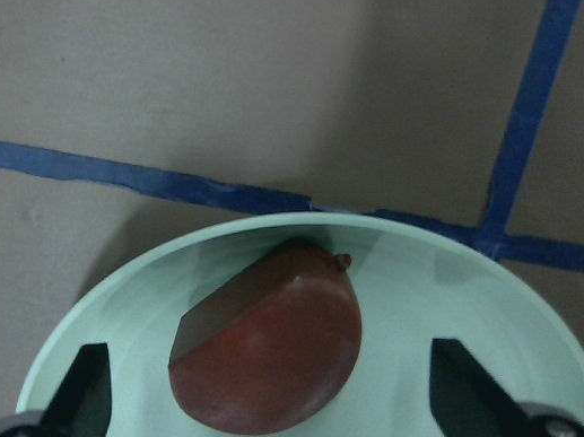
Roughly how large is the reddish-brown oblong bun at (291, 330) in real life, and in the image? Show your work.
Actual span ≈ 6.2 cm
Opposite edges: (185, 411), (351, 286)
Span in pixels = √((351 - 185)² + (411 - 286)²) = 208 px
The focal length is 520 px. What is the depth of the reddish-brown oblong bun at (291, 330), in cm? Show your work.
Depth = focal length × actual span / span in pixels = 520 × 6.2 / 208 = 15.5 cm
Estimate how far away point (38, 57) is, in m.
0.169
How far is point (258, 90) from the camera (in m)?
0.168
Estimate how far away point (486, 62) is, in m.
0.163
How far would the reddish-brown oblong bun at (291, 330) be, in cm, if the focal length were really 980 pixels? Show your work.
Depth = focal length × actual span / span in pixels = 980 × 6.2 / 208 = 29.2 cm
